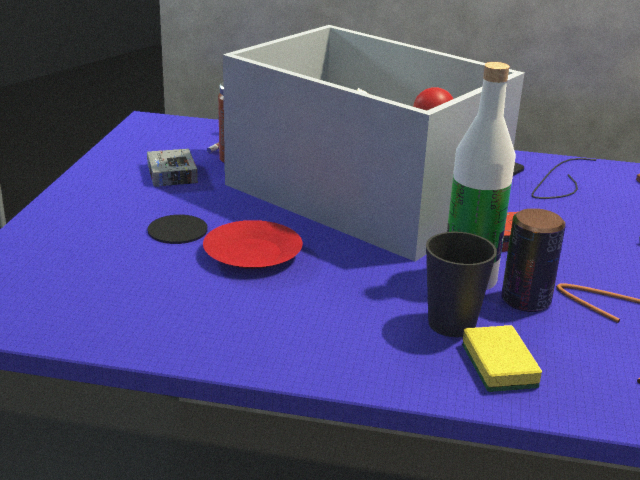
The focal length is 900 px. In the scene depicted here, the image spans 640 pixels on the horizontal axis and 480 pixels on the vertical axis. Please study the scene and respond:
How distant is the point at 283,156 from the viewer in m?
1.378

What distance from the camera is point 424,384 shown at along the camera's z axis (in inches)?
40.38

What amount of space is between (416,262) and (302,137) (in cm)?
25.4

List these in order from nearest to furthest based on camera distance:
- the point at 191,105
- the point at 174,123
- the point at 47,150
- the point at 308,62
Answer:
the point at 308,62
the point at 174,123
the point at 191,105
the point at 47,150

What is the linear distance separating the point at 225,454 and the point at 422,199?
1179 mm

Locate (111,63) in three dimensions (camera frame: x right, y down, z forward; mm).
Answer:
(-1147, -971, 4946)

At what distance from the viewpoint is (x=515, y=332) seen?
3.552ft

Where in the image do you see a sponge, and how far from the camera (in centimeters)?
(501, 358), 103.4 centimeters

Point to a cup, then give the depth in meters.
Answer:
(457,280), 1.064 meters

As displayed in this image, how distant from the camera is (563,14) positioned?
1.737 m

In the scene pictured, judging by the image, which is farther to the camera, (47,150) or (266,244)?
(47,150)

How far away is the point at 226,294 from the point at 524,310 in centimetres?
38.9

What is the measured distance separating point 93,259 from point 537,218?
0.605m

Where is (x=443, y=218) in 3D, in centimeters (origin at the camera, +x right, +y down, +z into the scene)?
(17.9, -3.1, 130.5)

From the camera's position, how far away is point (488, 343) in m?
1.060

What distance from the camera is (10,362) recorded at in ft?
3.480

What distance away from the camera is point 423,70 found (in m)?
1.459

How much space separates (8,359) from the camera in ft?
3.475

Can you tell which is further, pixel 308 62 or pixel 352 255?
pixel 308 62
